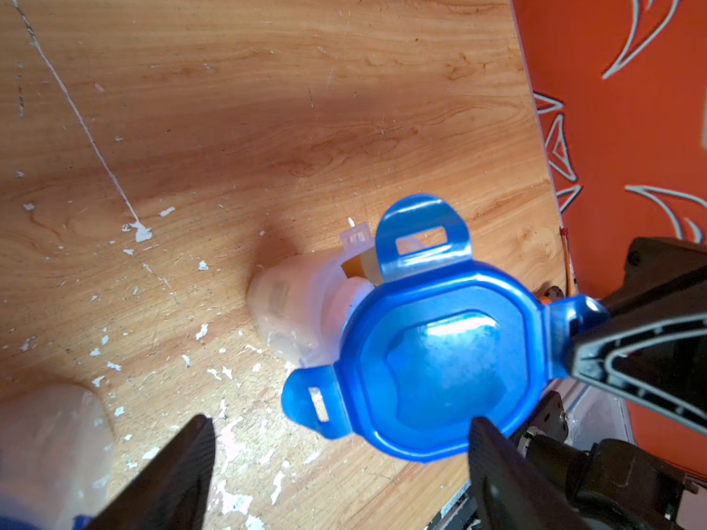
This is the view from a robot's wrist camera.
Looking at this photo, what's the depth of the point at [578, 269]? Use cm. Answer in JSON.
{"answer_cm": 60.6}
Check: the point at [451, 311] nearer than 16 centimeters to camera? Answer in JSON.
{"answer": true}
Tell me if the point at [248, 278] is beyond 52 centimeters from the camera. Answer in JSON.
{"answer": false}
Does the point at [191, 260] lie beyond 40 centimeters of the camera? Answer in JSON.
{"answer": false}
Need the camera-distance difference: the point at [383, 130] minus the point at [79, 60]. Use cm. Answer in JSON.
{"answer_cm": 13.3}
